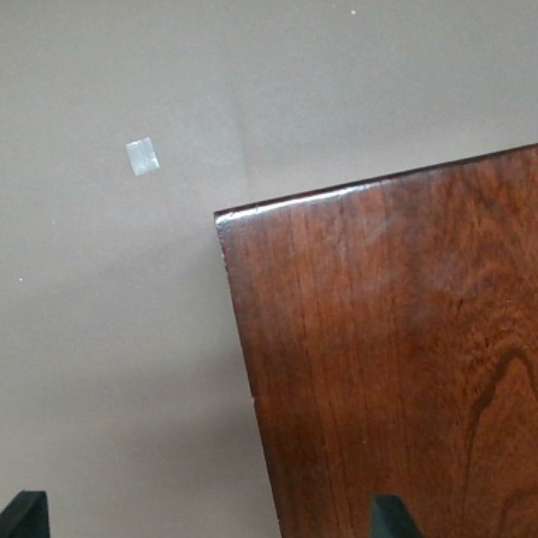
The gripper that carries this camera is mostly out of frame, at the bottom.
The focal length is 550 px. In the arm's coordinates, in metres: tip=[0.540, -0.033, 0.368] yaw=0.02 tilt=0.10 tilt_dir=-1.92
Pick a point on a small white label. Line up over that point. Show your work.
Small white label: pixel (140, 150)
Spot straight below the gripper: (222, 320)
Offset right in the image: about -0.074 m
Offset up in the image: about 0.162 m
Image right, in the arm's axes = (cos(yaw), sin(yaw)) = (cos(0.02), sin(0.02)) = (1.000, 0.020)
Image up, in the arm's axes = (-sin(yaw), cos(yaw)) = (-0.020, 1.000)
Move = offset right * image right + offset up * image up = -0.074 * (1.000, 0.020) + 0.162 * (-0.020, 1.000) = (-0.077, 0.161) m
Goal = tip + move = (0.540, -0.033) + (-0.077, 0.161) = (0.463, 0.128) m
Distance to move = sqrt((-0.077)^2 + 0.161^2) = 0.178 m
Lined up before the move (within 0.02 m)? 0.178 >= 0.02, so no
